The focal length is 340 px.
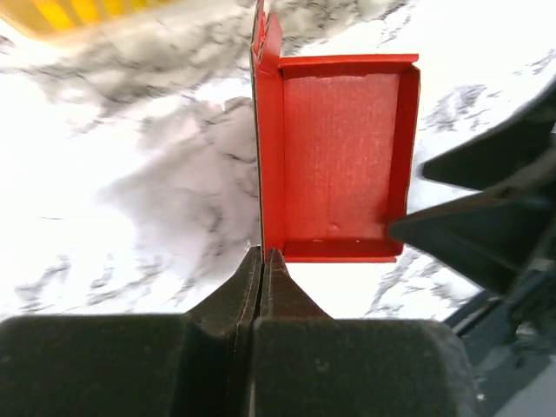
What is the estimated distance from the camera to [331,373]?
3.0 centimetres

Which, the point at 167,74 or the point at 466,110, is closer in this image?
the point at 167,74

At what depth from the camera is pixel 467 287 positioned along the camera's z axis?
37.0 cm

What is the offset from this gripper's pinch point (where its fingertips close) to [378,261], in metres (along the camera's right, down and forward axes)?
(0.072, 0.014, 0.080)

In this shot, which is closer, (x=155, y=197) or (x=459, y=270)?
(x=459, y=270)

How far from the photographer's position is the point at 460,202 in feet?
0.639

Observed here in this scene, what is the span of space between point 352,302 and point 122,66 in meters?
0.261

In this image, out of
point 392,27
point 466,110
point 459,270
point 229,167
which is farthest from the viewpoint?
point 466,110

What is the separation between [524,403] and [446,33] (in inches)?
17.84

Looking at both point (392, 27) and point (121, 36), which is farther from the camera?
point (392, 27)

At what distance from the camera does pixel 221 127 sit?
248 millimetres

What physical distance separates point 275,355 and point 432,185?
1.114ft

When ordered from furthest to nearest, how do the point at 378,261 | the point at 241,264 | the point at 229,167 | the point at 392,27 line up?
the point at 392,27 > the point at 229,167 > the point at 378,261 > the point at 241,264

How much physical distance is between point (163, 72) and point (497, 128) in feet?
0.778

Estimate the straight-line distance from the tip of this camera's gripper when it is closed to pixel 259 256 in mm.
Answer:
19

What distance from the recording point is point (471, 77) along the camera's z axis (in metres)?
0.341

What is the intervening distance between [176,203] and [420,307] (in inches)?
10.31

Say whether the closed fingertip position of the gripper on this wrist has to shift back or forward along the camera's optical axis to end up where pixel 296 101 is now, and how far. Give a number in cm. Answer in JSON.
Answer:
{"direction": "forward", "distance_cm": 6.0}

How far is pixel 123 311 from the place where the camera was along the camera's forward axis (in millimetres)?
233

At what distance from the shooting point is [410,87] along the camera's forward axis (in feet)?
0.664

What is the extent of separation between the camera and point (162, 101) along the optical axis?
0.230 meters

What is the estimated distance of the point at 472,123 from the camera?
0.348m

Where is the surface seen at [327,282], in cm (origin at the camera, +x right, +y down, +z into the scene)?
(4.1, 6.1, 29.7)

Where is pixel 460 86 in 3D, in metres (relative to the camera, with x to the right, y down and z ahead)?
(0.181, -0.126, 0.337)

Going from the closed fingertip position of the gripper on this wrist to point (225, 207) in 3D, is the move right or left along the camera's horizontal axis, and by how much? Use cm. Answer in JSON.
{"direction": "left", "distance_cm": 3.5}

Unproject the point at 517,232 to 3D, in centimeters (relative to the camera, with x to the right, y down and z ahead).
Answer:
(12.5, 1.0, 17.8)

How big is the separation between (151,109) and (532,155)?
0.264 m
